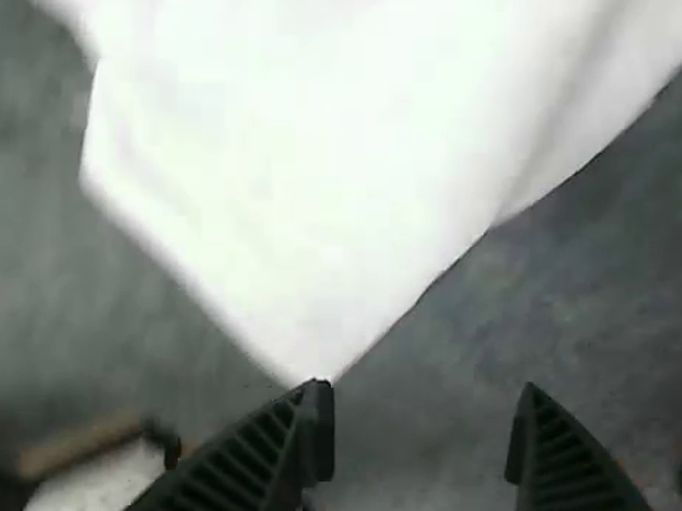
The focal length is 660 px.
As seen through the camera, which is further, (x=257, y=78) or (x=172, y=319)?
(x=172, y=319)

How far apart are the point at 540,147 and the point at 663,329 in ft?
0.240

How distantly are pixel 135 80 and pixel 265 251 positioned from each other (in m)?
0.059

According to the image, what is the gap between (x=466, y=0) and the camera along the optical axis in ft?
0.563

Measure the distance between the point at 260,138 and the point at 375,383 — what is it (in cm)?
8.8

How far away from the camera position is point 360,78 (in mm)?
181

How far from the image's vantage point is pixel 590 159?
18.5 cm

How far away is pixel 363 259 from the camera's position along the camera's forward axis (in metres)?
0.202

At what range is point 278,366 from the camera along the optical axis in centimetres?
22.0

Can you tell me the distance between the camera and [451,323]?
20.8 cm

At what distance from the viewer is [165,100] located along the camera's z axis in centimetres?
18.8

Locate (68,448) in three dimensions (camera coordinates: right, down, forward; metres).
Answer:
(-0.098, 0.070, 0.243)

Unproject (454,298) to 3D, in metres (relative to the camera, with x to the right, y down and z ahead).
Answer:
(0.036, 0.014, 0.205)

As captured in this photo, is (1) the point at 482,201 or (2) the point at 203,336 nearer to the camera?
(1) the point at 482,201

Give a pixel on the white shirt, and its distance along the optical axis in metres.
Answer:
[338, 134], 0.188 metres

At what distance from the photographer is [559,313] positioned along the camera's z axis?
20.4cm

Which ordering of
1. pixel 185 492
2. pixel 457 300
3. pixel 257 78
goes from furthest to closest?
pixel 457 300
pixel 257 78
pixel 185 492

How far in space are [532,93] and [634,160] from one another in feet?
0.115
